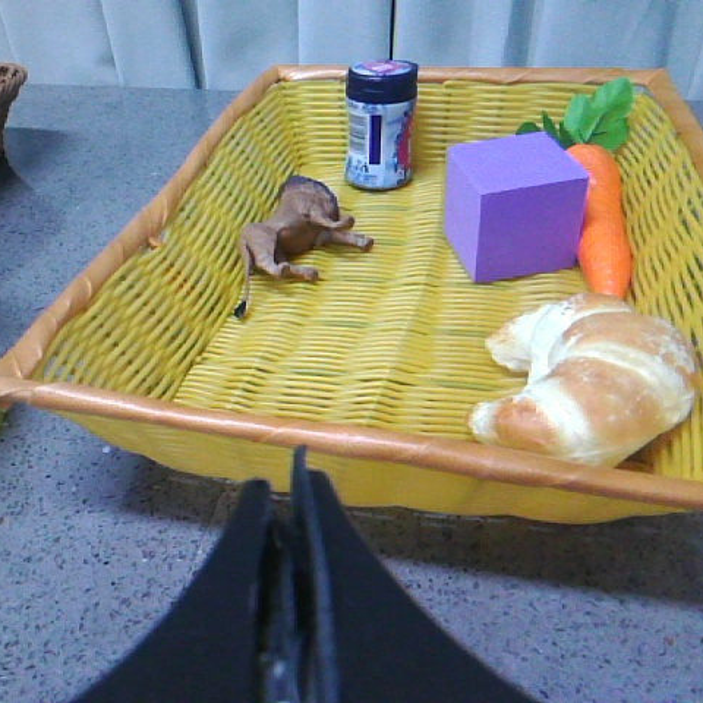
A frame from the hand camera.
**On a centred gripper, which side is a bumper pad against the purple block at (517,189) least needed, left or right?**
Left.

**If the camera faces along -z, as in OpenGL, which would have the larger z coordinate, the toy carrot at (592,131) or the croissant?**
The croissant.

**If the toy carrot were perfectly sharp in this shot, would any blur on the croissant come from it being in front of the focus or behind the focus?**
In front of the focus.

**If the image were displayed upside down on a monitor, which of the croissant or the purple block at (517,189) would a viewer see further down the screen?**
The purple block.

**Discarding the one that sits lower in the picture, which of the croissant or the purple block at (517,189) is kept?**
The purple block.

